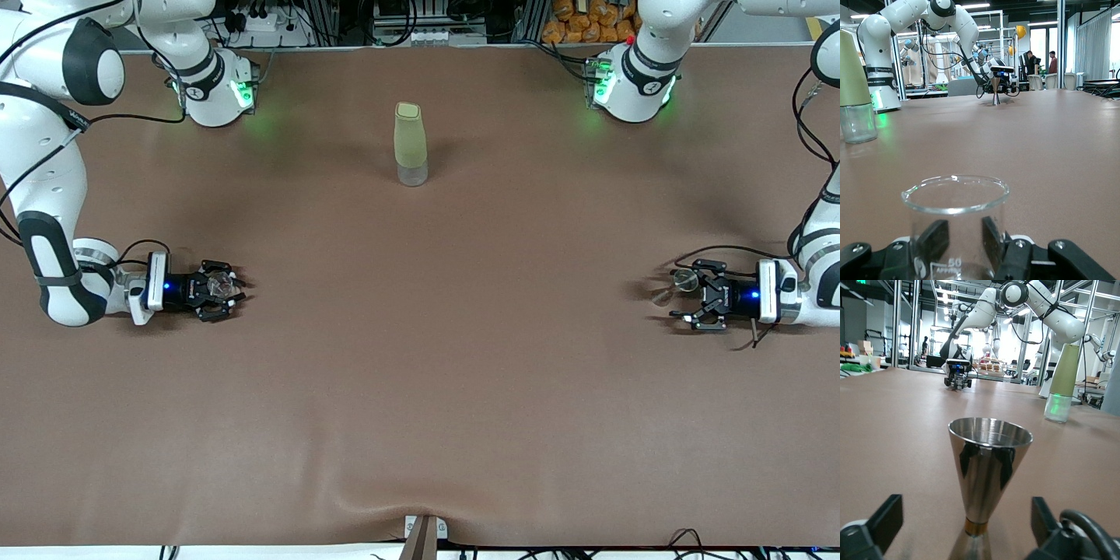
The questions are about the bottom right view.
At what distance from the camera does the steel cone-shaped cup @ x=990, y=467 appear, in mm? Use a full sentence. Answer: Relative to the camera, the steel cone-shaped cup @ x=990, y=467 sits at a depth of 160 mm.
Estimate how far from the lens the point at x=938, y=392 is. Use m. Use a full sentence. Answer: The point at x=938, y=392 appears at a camera distance of 0.936 m.
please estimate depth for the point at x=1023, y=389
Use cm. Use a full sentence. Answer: From where the picture was taken, the point at x=1023, y=389 is about 147.7 cm away.
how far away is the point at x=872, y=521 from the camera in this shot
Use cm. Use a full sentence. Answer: The point at x=872, y=521 lies at roughly 11.7 cm from the camera.
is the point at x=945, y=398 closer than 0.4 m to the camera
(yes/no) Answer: No.
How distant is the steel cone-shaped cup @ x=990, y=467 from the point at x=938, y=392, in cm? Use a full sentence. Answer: As the crow flies, the point at x=938, y=392 to the steel cone-shaped cup @ x=990, y=467 is 80.9 cm.
